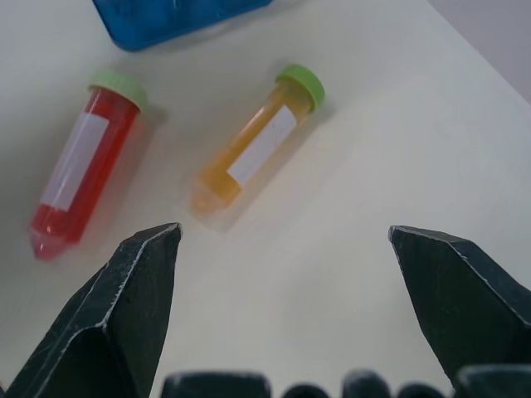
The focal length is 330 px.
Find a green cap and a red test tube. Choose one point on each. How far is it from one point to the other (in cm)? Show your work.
Green cap: at (299, 74), depth ≈ 20.3 cm
Red test tube: at (102, 128), depth ≈ 18.6 cm
Difference across the image ≈ 12.1 cm
Depth difference = 20.3 - 18.6 = 1.7 cm
Total distance = sqrt(difference across the image^2 + depth difference^2) = sqrt(12.1^2 + 1.7^2) = 12.2 cm
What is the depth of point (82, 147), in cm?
18.1
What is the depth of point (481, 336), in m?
0.06
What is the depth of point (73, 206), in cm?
17.7
